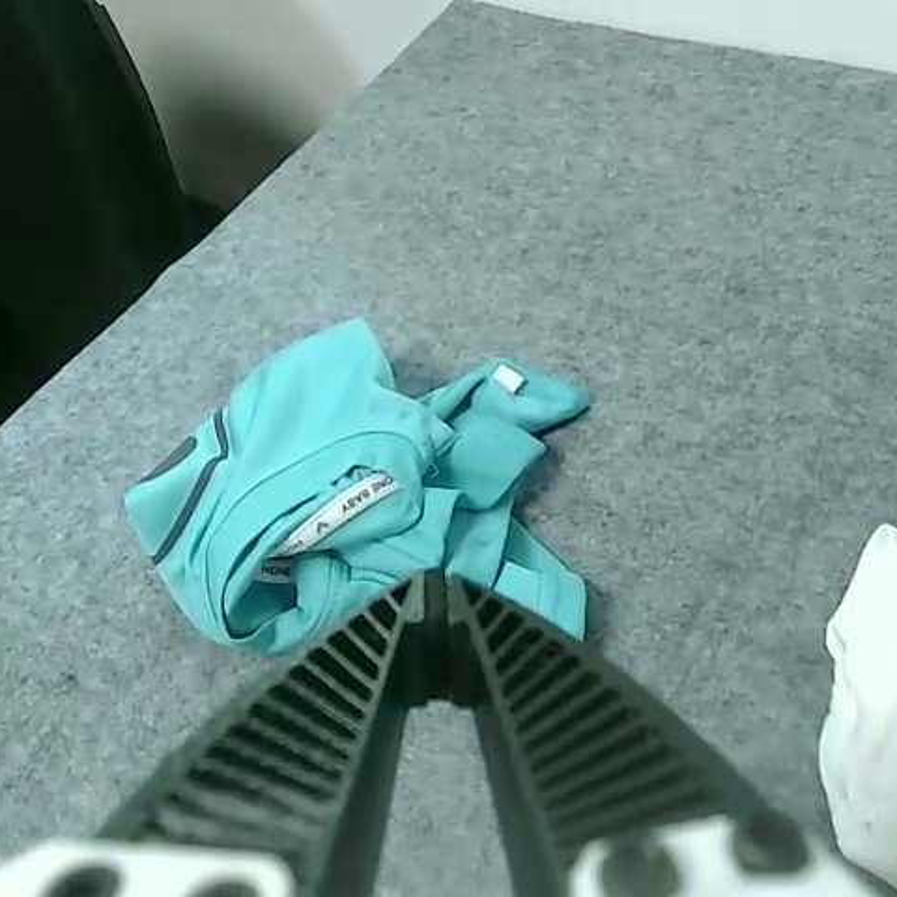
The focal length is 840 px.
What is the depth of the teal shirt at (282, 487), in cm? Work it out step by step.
True size ≈ 16.3 cm
Edges: (127, 496), (523, 475)
Size in pixels = √((523 − 127)² + (496 − 475)²) = 397 px
Depth = focal length × true size ÷ size in pixels = 840 × 16.3 ÷ 397 = 34.5 cm
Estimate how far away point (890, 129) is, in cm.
45.8
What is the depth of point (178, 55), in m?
0.884
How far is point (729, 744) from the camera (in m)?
0.297
